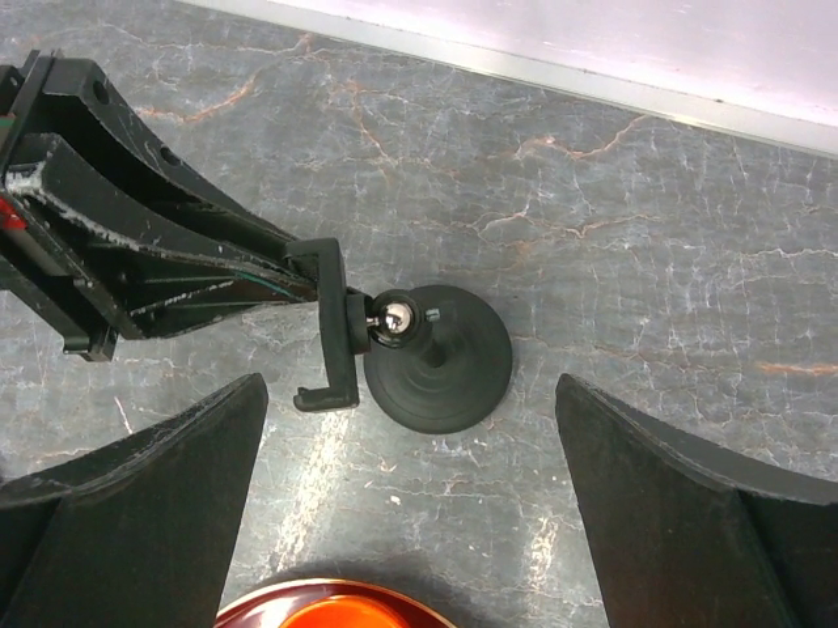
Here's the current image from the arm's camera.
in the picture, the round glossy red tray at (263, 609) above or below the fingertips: Below.
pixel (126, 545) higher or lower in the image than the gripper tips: Lower.
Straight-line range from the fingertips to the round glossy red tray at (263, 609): 30.8 centimetres.
